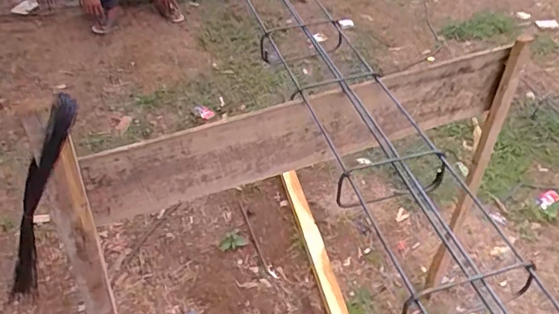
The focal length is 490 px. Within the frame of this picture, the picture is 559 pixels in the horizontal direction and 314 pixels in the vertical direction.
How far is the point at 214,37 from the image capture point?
281.4cm

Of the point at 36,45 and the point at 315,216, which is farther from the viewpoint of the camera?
the point at 36,45

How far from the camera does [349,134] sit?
103.2 centimetres

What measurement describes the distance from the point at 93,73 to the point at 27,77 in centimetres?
35.1

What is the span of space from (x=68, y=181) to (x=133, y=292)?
0.90m

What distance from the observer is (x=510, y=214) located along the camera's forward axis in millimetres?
1869

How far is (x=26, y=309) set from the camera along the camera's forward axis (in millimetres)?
1527

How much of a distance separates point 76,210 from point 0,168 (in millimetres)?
1395

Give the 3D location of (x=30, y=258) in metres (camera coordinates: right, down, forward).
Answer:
(-0.452, 0.185, 0.895)

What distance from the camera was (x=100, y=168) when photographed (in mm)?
837

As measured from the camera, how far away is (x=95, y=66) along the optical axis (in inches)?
93.67

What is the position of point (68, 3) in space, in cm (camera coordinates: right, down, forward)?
(-113.0, -82.6, 264.2)

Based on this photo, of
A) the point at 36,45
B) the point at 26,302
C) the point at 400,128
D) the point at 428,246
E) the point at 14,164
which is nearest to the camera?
the point at 400,128

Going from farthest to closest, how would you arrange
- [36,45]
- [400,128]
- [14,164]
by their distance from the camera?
[36,45] → [14,164] → [400,128]

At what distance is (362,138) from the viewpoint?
41.68 inches

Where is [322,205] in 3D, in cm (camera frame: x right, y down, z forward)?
(15.5, 17.7, 178.3)

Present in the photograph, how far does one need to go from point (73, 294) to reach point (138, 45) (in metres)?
1.49

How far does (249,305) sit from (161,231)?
456 millimetres

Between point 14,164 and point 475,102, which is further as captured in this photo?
point 14,164

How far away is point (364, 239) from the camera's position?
171.0cm

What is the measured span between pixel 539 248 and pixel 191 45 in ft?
6.64

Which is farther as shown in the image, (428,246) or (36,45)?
(36,45)

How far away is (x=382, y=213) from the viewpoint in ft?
6.18
